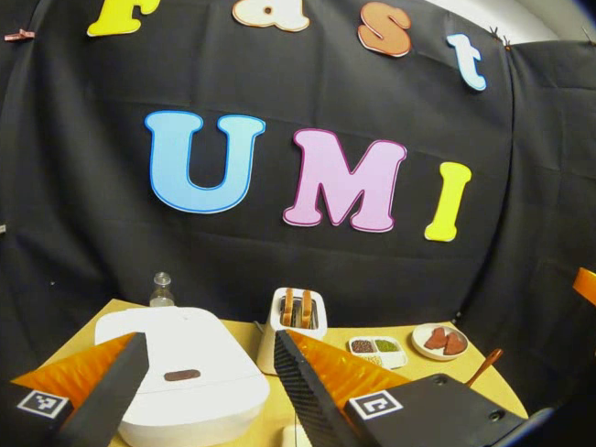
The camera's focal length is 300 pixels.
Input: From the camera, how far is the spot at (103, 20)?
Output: 548 mm
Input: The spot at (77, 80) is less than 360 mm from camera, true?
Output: No
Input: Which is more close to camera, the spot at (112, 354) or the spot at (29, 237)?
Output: The spot at (112, 354)
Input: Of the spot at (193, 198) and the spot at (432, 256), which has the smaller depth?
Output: The spot at (193, 198)
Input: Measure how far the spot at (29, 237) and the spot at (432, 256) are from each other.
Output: 1347 mm
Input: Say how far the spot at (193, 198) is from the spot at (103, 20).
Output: 734 mm
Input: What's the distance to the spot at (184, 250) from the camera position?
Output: 781 mm
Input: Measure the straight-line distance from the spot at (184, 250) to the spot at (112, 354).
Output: 720 mm
